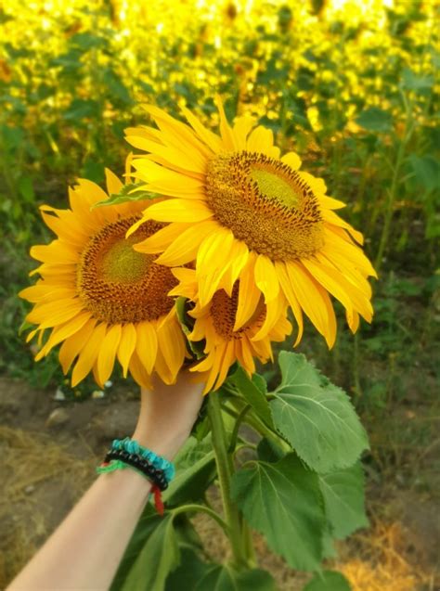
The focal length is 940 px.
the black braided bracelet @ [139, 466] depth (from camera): 0.868 m.
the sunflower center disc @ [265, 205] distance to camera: 0.807 m.
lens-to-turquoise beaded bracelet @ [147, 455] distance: 0.874 m.
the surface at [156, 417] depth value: 0.877 m.
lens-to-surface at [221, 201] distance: 0.794 m.
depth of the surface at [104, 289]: 0.828 m.
